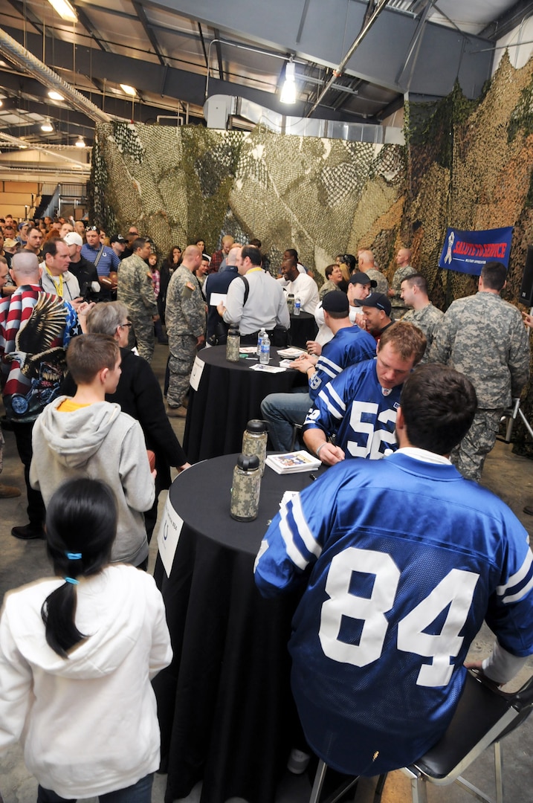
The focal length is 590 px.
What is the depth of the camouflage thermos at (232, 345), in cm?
420.3
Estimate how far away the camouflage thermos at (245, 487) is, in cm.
185.0
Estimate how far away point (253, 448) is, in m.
2.199
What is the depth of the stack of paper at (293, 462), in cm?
235.9
